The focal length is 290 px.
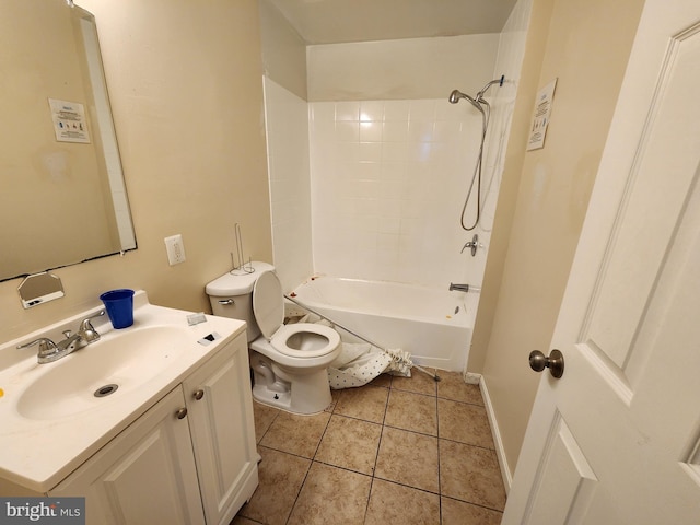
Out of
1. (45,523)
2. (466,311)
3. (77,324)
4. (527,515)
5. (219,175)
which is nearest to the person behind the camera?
(45,523)

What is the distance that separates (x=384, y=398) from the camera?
71.6 inches

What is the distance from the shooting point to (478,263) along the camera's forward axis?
200 cm

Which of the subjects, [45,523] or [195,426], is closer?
[45,523]

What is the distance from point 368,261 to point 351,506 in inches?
73.4

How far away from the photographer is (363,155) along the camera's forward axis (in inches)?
98.7

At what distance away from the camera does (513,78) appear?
5.06ft

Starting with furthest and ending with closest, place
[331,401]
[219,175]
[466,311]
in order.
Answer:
[466,311] > [331,401] > [219,175]

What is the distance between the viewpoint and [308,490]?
1.28 meters

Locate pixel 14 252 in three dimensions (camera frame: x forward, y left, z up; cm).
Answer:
(79, 91, 3)

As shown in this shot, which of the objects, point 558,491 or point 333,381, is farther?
point 333,381

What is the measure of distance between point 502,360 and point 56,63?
211cm

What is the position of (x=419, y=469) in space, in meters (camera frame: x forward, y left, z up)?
(1.38, -0.33, -1.00)

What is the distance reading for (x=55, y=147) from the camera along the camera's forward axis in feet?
2.81

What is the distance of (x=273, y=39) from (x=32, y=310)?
6.31 feet

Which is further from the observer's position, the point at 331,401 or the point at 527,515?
the point at 331,401

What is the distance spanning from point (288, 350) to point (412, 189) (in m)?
1.69

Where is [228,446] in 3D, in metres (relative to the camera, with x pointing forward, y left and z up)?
(1.01, 0.43, -0.65)

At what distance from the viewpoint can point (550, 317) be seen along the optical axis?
3.41ft

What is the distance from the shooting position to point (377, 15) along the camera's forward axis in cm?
187

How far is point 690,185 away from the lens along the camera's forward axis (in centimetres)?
37

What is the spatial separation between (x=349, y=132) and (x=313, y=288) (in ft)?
4.59

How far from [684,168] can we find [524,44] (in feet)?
4.56
